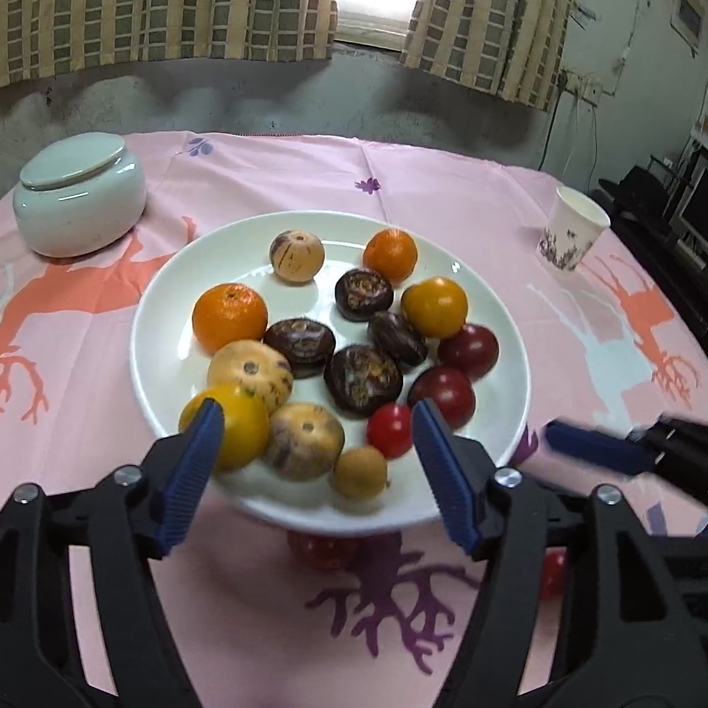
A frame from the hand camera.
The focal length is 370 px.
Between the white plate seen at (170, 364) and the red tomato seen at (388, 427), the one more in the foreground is the red tomato.
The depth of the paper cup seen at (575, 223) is 30.5 cm.
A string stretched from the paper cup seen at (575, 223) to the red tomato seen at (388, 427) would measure 30.2 cm.
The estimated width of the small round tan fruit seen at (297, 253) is 4.1 cm.
